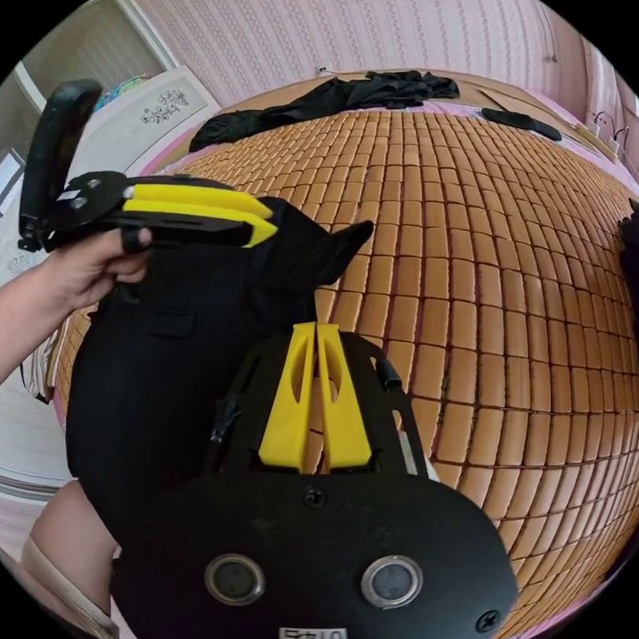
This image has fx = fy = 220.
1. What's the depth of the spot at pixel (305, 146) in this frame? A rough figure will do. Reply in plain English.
Roughly 32 cm.
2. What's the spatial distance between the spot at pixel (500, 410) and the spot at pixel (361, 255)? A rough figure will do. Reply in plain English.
Somewhere around 16 cm.
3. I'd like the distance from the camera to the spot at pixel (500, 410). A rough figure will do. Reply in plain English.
Maybe 11 cm.
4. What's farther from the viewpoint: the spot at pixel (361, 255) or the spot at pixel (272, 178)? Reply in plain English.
The spot at pixel (272, 178) is more distant.
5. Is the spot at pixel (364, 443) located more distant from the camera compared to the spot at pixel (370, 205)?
No
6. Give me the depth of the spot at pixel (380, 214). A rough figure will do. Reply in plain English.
Estimated at 20 cm.
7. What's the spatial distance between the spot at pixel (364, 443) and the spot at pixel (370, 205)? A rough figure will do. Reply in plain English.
approx 22 cm
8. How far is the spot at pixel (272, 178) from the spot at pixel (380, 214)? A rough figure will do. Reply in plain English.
I get 19 cm.
